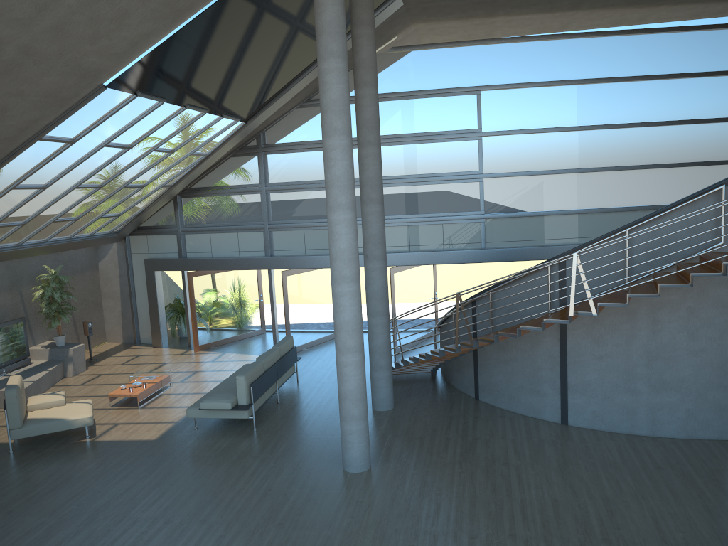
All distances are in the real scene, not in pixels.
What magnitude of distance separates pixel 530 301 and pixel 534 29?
7763 millimetres

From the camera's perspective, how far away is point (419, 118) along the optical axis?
542 inches

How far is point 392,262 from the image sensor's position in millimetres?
14015

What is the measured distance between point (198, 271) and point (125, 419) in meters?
5.14

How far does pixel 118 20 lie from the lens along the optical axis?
7044mm

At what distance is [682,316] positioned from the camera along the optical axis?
8.62m

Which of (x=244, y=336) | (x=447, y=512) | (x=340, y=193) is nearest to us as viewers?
(x=447, y=512)

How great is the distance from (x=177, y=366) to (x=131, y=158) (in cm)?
507

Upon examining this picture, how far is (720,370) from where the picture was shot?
8601 millimetres

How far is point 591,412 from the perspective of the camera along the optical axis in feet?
30.6

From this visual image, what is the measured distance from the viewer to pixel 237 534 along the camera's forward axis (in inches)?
275

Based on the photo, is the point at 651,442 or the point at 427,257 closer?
the point at 651,442

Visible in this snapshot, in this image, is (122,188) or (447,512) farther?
(122,188)

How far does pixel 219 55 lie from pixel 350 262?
3871 millimetres

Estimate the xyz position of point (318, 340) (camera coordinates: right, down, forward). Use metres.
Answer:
(-1.11, 1.65, 15.50)

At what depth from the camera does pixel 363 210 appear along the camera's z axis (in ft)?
33.6

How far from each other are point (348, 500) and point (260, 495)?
1.13m

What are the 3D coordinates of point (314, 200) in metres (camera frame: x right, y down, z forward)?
(-1.14, -1.67, 14.48)

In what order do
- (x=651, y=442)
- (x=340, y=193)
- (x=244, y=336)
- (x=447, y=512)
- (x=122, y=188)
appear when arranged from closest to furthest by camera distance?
1. (x=447, y=512)
2. (x=340, y=193)
3. (x=651, y=442)
4. (x=122, y=188)
5. (x=244, y=336)

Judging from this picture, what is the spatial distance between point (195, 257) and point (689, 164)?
37.8ft

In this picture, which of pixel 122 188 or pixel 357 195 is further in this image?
pixel 357 195

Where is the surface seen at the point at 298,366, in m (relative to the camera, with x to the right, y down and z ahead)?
(-1.42, 2.02, 13.64)

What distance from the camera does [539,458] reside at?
8481mm
